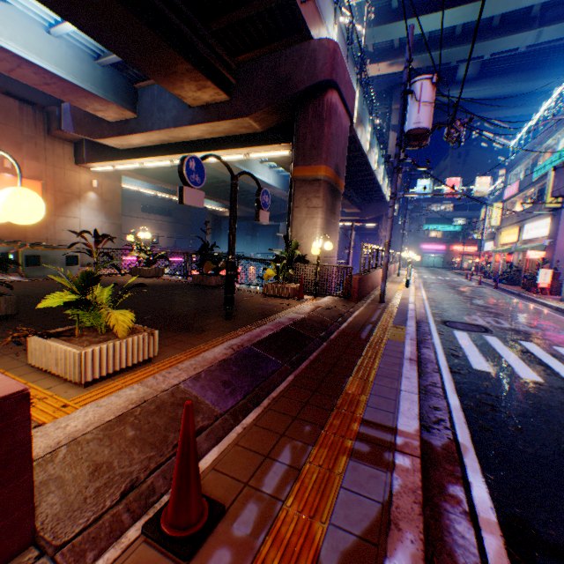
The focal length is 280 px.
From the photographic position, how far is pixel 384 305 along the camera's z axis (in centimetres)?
1072

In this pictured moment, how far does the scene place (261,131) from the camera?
41.3 ft

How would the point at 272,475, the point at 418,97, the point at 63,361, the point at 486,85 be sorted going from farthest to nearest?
the point at 486,85
the point at 418,97
the point at 63,361
the point at 272,475

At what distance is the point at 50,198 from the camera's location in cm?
1738

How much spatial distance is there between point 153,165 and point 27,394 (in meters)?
17.8

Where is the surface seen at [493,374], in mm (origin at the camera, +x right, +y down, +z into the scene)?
(3975, 1744, 5289)

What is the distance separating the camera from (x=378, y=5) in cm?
2595

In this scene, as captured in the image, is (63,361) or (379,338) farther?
(379,338)

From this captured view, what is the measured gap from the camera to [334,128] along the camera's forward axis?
35.9ft

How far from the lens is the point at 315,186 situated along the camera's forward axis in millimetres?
11039

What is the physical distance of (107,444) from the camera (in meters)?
2.33

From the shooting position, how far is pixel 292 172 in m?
11.3

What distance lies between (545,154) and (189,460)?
33.2 m

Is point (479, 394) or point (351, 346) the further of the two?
point (351, 346)

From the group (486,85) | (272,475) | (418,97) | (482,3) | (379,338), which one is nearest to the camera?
(272,475)

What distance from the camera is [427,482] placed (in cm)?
262

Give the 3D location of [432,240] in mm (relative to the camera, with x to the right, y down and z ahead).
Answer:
(34999, -9750, 65688)

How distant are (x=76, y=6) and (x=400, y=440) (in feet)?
39.3

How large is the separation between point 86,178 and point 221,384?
70.9 ft

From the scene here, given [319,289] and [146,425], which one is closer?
[146,425]

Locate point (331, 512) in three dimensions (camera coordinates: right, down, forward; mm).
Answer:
(361, 1673, 2047)

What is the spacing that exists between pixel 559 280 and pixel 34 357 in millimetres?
25568

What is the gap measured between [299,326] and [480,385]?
11.3ft
